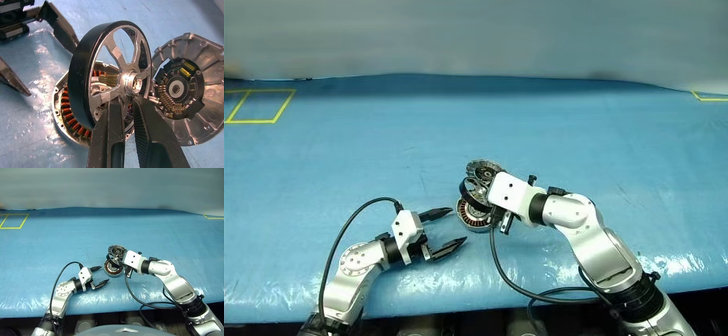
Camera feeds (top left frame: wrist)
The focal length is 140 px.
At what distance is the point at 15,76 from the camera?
0.417 ft

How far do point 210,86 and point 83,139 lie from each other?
0.123 metres

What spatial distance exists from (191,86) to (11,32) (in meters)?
0.195

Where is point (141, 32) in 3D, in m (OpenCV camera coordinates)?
(0.024, -0.043, 0.111)

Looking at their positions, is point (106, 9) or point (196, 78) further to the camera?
point (106, 9)

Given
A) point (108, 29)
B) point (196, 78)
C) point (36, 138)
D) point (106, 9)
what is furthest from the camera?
point (106, 9)

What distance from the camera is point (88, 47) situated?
0.083 meters

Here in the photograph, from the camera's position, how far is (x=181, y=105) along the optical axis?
0.118 metres

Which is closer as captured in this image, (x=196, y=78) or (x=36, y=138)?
(x=196, y=78)

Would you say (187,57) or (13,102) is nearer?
(187,57)

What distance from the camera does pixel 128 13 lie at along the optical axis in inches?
11.28

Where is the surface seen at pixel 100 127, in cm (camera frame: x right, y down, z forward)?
(-0.5, 2.2, 6.9)

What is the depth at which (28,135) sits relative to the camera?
5.52 inches

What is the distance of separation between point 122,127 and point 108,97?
0.030 meters

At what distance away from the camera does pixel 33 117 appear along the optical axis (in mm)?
147

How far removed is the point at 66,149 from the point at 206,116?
135mm

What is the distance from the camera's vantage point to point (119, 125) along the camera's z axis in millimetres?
70

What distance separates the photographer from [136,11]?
0.299m

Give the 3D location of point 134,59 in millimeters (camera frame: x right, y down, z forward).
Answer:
(20, -21, 116)

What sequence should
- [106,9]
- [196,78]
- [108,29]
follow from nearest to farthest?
1. [108,29]
2. [196,78]
3. [106,9]

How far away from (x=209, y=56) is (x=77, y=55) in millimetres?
95

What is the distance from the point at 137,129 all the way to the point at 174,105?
0.062m

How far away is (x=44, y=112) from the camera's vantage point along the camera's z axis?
0.153 meters
